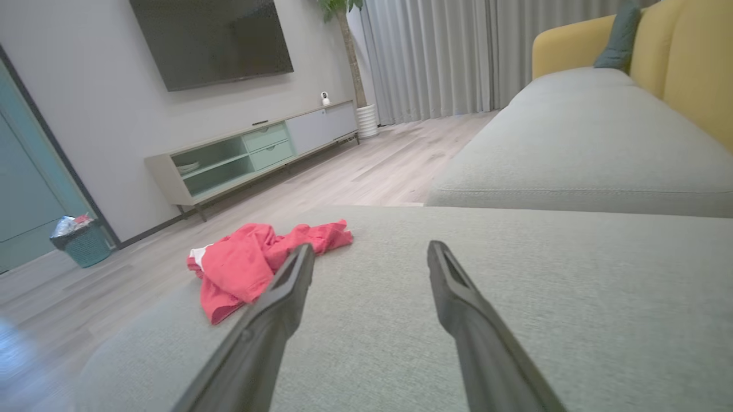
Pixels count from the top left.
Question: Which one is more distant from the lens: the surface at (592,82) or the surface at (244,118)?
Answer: surface at (244,118)

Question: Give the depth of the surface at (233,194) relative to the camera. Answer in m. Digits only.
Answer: 2.54

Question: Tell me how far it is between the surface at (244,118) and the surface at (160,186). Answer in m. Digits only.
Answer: 0.94

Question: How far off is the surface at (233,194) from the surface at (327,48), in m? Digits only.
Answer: 2.08

